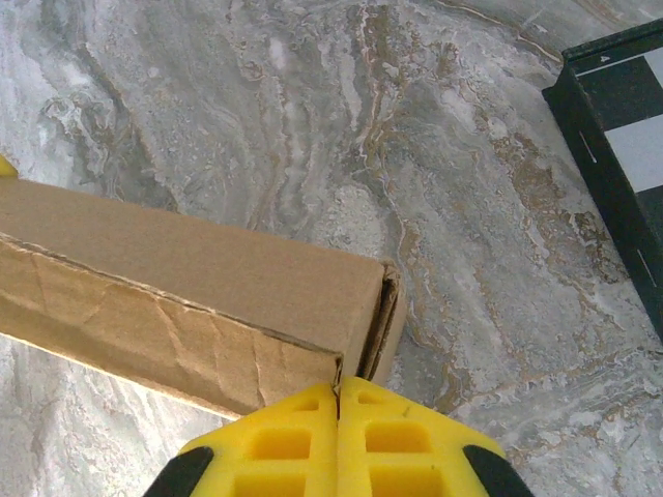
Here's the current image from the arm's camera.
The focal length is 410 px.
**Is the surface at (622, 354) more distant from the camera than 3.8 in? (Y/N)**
Y

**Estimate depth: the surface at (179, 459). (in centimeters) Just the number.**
6.2

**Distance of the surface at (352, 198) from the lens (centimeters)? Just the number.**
29.4

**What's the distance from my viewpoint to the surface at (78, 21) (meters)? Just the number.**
0.388

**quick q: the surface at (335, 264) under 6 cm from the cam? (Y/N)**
N

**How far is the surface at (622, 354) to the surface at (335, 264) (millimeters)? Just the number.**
222

